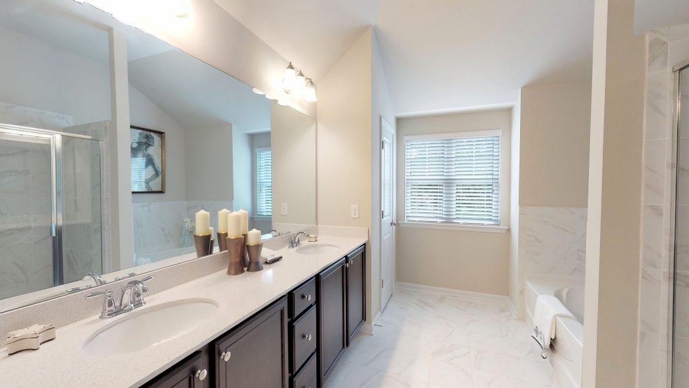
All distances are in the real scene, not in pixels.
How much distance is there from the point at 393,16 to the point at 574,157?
2154mm

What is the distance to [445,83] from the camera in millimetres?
2818

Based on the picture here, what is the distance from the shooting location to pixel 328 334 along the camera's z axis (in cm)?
179

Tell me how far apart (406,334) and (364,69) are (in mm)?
2440

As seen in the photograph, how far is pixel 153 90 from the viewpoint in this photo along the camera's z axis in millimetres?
1349

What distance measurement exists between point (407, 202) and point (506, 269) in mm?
1395

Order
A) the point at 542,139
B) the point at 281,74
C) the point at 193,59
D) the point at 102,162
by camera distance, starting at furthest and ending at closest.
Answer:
the point at 542,139 > the point at 281,74 > the point at 193,59 > the point at 102,162

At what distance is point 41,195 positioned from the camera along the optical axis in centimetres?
97

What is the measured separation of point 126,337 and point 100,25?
1.28 meters

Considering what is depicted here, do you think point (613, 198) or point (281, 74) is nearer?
point (613, 198)

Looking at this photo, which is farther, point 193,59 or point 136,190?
point 193,59

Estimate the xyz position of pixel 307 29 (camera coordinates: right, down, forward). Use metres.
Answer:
(-0.29, -1.30, 2.15)

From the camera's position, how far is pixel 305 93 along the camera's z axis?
92.4 inches

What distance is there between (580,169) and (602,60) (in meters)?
1.82

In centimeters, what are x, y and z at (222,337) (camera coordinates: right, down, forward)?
(-44, 52, 98)

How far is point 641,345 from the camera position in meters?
1.18

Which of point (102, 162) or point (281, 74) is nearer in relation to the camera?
point (102, 162)

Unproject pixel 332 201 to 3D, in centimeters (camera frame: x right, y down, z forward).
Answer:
(-11, 7, 259)

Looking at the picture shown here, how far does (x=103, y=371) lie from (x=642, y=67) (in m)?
2.21

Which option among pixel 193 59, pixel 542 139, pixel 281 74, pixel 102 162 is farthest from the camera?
pixel 542 139

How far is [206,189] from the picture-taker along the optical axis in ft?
5.21

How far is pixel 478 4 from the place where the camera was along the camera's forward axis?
2043mm

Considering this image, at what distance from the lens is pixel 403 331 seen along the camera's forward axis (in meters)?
2.59
